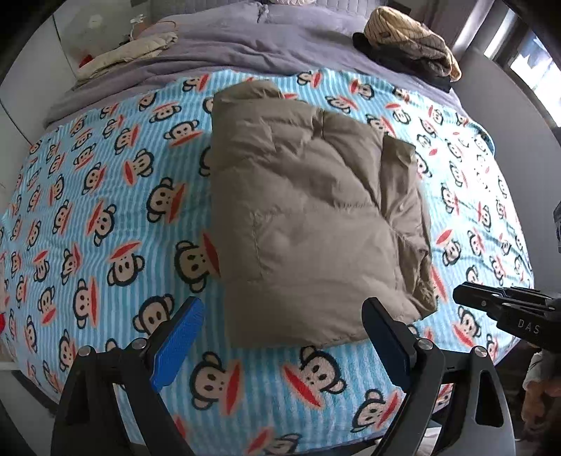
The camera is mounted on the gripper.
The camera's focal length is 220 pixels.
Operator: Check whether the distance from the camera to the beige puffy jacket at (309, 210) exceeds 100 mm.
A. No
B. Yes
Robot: B
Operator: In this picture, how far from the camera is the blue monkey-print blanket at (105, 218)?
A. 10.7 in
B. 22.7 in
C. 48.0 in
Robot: A
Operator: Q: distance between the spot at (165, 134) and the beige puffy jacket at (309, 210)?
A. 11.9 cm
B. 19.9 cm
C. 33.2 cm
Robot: C
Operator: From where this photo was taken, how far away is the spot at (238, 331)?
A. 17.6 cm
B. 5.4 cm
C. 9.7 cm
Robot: A
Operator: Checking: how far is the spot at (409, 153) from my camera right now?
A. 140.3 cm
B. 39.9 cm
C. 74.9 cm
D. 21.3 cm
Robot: D
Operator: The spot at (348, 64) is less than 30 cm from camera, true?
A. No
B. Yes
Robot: A
